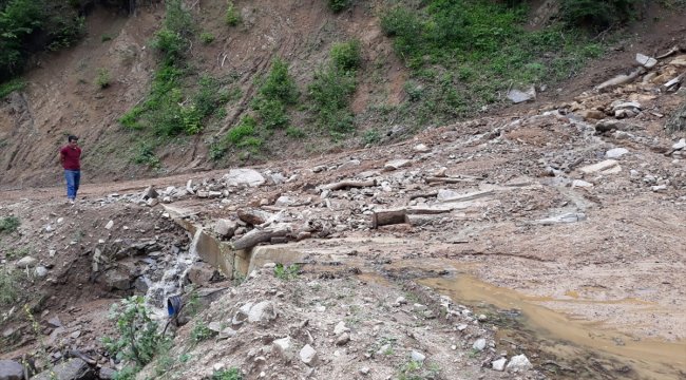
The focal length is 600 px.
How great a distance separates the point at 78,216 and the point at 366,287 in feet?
22.0

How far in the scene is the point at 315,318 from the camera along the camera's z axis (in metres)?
4.60

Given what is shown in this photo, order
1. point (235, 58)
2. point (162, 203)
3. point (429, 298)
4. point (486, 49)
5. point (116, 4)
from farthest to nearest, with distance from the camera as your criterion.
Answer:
1. point (116, 4)
2. point (235, 58)
3. point (486, 49)
4. point (162, 203)
5. point (429, 298)

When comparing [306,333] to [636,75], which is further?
[636,75]

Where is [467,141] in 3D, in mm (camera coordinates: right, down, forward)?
(2205, -854, 10625)

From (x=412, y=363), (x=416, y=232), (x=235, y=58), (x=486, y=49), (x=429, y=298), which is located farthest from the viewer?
(x=235, y=58)

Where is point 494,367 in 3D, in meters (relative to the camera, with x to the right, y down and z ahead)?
(0.99, 1.17, 3.91)

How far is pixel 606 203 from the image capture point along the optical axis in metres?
7.29

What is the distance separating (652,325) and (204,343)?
3488 mm

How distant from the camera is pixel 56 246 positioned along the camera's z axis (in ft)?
32.3

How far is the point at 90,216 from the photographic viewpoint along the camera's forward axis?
1007cm

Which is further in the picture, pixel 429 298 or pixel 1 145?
pixel 1 145

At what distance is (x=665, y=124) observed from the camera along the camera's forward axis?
9617 millimetres

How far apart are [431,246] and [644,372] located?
2.90 metres

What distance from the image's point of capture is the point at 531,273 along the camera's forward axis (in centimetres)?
566

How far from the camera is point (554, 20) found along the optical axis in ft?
44.2

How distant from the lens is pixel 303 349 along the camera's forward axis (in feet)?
13.5

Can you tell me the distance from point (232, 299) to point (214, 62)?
1240 centimetres

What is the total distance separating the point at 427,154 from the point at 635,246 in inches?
187

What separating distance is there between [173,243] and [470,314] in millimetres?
6147

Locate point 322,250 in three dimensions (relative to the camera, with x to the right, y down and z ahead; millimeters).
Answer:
(-231, 682, 6715)

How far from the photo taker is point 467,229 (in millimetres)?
7055
